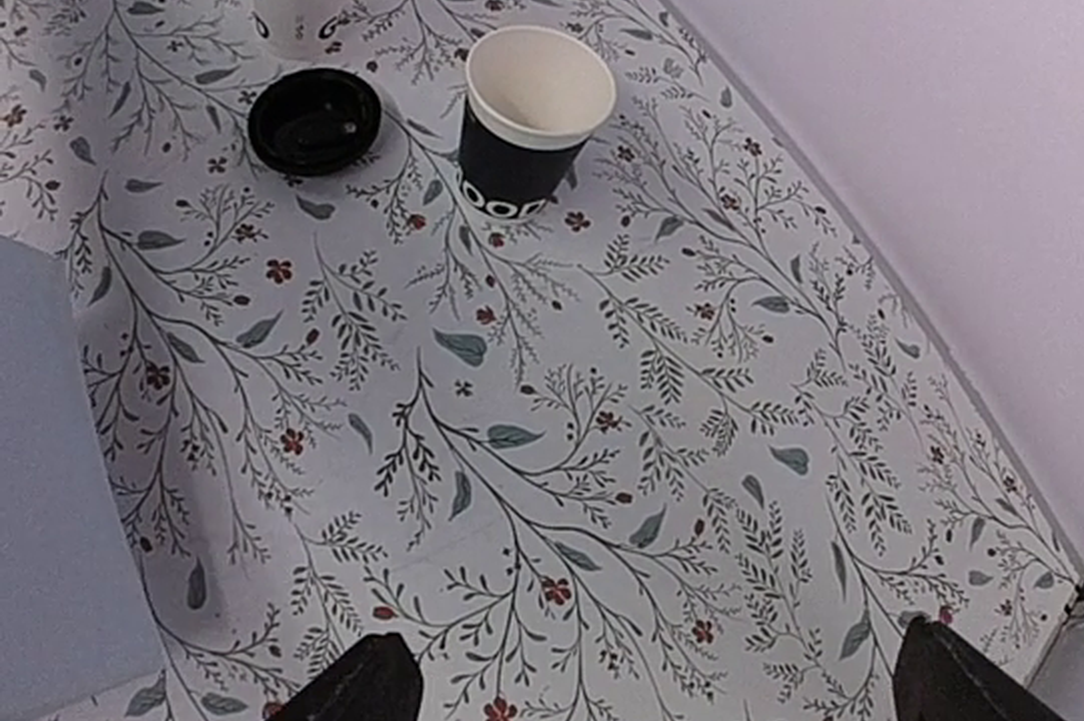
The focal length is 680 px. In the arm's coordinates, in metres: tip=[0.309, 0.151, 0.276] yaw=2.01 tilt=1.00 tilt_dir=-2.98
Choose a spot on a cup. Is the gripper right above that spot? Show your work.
Cup: at (542, 91)
Spot straight below the gripper: (449, 659)
Gap right in the image ~ 0.012 m
Gap up in the image ~ 0.319 m
Image right, in the arm's axes = (cos(yaw), sin(yaw)) = (cos(2.01), sin(2.01)) = (-0.425, 0.905)
Image up, in the arm's axes = (-sin(yaw), cos(yaw)) = (-0.905, -0.425)
Move = gap right * image right + gap up * image up = 0.012 * (-0.425, 0.905) + 0.319 * (-0.905, -0.425) = (-0.294, -0.125) m
Goal = tip + move = (0.309, 0.151) + (-0.294, -0.125) = (0.015, 0.026) m
Distance to move = sqrt((-0.294)**2 + (-0.125)**2) = 0.319 m
Lined up (within 0.02 m)? 0.319 >= 0.02, so no
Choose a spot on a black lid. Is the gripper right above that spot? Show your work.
Black lid: at (313, 121)
Spot straight below the gripper: (449, 659)
Gap right in the image ~ -0.133 m
Gap up in the image ~ 0.322 m
Image right, in the arm's axes = (cos(yaw), sin(yaw)) = (cos(2.01), sin(2.01)) = (-0.425, 0.905)
Image up, in the arm's axes = (-sin(yaw), cos(yaw)) = (-0.905, -0.425)
Move = gap right * image right + gap up * image up = -0.133 * (-0.425, 0.905) + 0.322 * (-0.905, -0.425) = (-0.235, -0.257) m
Goal = tip + move = (0.309, 0.151) + (-0.235, -0.257) = (0.074, -0.106) m
Distance to move = sqrt((-0.235)**2 + (-0.257)**2) = 0.348 m
Lined up (within 0.02 m)? 0.348 >= 0.02, so no
